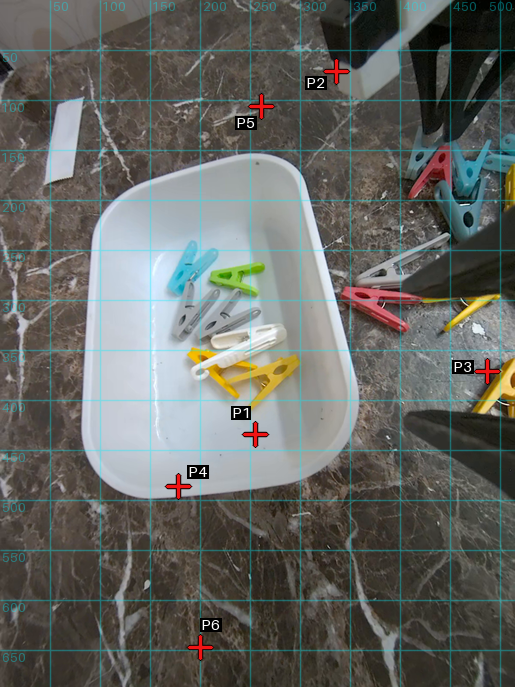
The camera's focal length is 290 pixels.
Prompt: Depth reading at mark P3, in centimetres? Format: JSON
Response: {"estimate_cm": 20.8}

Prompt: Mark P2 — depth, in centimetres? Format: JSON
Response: {"estimate_cm": 20.4}

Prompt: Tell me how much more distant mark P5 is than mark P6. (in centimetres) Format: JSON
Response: {"estimate_cm": 16.8}

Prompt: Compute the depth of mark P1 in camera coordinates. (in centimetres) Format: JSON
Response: {"estimate_cm": 22.2}

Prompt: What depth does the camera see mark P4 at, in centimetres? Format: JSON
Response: {"estimate_cm": 16.0}

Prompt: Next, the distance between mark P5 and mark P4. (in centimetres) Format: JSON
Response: {"estimate_cm": 41.0}

